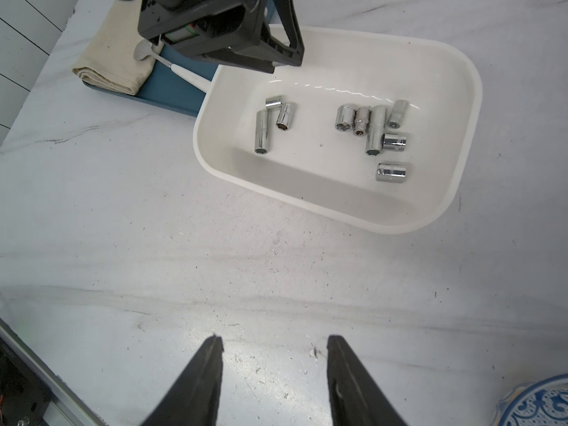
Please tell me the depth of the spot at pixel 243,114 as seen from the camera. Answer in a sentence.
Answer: The camera is separated from the spot at pixel 243,114 by 31.5 centimetres.
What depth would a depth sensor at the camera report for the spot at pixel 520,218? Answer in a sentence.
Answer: Measured from the camera, the spot at pixel 520,218 is 22.9 centimetres away.
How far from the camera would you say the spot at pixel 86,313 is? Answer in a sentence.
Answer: The distance between the lens and the spot at pixel 86,313 is 31.0 centimetres.
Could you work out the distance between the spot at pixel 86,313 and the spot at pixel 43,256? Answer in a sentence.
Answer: Measured in 3D, the distance from the spot at pixel 86,313 to the spot at pixel 43,256 is 12.2 centimetres.
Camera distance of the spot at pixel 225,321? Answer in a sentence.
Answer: The camera's distance to the spot at pixel 225,321 comes out to 26.8 centimetres.
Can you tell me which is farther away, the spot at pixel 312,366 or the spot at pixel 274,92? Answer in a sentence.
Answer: Of the two, the spot at pixel 312,366 and the spot at pixel 274,92, the farther is the spot at pixel 274,92.
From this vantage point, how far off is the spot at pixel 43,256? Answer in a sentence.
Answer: The camera is separated from the spot at pixel 43,256 by 34.5 centimetres.
